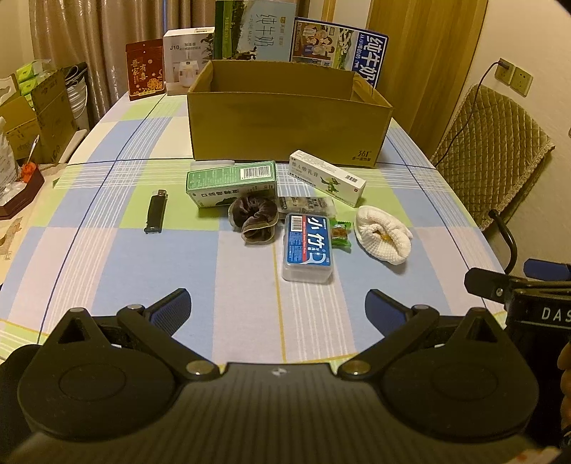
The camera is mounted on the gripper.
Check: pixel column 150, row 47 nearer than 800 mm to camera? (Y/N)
Y.
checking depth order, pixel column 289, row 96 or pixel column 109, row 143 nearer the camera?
Pixel column 289, row 96.
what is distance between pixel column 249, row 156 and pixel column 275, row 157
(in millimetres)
43 mm.
